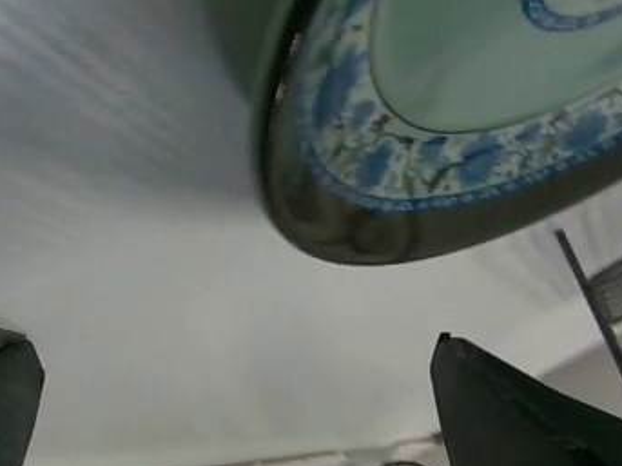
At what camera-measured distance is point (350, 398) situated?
0.38 m

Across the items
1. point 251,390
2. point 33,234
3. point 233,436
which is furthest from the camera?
point 233,436

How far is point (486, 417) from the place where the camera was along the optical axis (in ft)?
0.36

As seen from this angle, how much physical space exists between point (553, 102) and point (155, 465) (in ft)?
0.72

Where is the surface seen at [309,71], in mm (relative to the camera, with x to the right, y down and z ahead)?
(0, -20, 89)

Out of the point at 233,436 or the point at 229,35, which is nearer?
the point at 229,35

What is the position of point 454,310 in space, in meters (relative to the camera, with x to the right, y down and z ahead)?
(0.060, 0.033, 0.303)

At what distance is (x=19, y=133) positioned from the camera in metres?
0.09

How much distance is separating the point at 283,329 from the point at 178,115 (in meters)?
0.12

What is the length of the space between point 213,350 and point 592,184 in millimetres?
108

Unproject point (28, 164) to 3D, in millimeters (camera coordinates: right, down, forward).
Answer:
(-38, -9, 93)

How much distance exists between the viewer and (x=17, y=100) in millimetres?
83

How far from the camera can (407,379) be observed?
40.9 cm

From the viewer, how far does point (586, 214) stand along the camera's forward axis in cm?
26.9

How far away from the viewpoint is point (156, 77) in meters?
0.09

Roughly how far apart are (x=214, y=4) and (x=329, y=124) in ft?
0.10

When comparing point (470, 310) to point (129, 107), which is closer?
point (129, 107)

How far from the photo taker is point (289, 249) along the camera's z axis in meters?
0.16

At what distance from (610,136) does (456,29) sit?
0.07 meters

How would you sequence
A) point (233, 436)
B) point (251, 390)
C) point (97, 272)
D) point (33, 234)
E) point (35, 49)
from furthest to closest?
point (233, 436)
point (251, 390)
point (97, 272)
point (33, 234)
point (35, 49)

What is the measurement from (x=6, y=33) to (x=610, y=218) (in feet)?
0.87

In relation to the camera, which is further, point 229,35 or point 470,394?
point 470,394

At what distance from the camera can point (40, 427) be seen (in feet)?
0.62
